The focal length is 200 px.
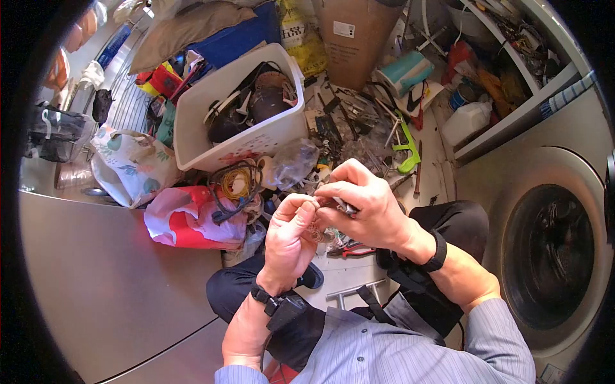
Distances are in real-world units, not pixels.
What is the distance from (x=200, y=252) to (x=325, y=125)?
0.790 m

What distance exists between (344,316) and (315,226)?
0.290 m

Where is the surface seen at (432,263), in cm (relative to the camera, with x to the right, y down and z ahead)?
(16.3, 9.5, 24.4)

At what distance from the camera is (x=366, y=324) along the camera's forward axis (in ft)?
1.086

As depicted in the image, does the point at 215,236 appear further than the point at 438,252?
Yes

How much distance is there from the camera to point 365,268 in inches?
30.17

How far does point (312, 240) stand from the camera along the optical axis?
0.295 meters

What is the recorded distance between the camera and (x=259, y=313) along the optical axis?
0.260 metres

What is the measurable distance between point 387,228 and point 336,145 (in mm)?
599

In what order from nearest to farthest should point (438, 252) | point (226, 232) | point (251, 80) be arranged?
point (438, 252) < point (226, 232) < point (251, 80)

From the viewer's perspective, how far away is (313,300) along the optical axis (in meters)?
0.761

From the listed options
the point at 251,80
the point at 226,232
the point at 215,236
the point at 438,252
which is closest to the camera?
the point at 438,252

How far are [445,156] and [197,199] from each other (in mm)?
985

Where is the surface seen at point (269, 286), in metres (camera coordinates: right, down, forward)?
(-0.076, 0.132, 0.269)

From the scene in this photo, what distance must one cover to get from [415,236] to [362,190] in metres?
0.106

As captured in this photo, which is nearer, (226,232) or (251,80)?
(226,232)

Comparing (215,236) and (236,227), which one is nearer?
(215,236)

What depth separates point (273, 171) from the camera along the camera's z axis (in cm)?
65.1

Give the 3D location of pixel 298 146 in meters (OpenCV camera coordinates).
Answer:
(-0.083, -0.202, 0.740)

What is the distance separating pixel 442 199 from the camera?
0.725 metres

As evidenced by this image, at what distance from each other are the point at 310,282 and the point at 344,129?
25.70 inches

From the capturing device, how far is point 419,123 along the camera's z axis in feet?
2.474

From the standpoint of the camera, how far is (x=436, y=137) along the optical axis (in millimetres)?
772
